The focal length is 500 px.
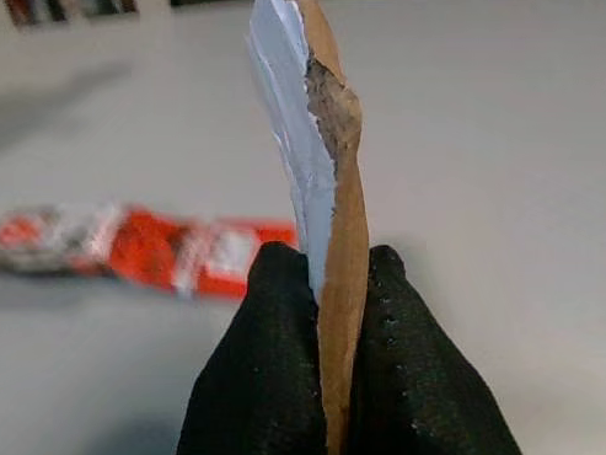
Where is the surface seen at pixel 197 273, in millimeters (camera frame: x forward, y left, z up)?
(212, 46, -20)

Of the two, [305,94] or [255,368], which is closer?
[255,368]

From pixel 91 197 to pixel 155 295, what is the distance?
0.292 ft

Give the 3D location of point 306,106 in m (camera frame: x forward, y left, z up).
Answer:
(0.085, 0.000, 0.021)

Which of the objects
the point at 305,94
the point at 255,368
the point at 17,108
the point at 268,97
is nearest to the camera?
the point at 255,368

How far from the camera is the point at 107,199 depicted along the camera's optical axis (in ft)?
0.864

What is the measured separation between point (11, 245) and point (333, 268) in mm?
223

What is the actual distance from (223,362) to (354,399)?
0.018 metres

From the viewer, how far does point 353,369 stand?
0.066m

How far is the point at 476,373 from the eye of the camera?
0.066 metres

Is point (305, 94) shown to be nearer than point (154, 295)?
Yes

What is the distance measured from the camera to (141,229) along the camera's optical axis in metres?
0.233

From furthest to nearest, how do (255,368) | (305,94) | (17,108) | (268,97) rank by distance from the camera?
(17,108)
(268,97)
(305,94)
(255,368)

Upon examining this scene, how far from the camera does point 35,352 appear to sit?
18.9cm

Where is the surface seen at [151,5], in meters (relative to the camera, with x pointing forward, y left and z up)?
(0.896, 0.278, 0.405)

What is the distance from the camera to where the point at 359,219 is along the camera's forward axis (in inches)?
2.75

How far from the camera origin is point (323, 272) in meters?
0.066

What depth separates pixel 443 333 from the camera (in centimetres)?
6.9

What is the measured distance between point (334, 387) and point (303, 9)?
0.225 feet

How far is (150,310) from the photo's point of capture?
203 millimetres

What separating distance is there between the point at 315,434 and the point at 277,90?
0.073m

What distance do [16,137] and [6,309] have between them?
0.173 meters
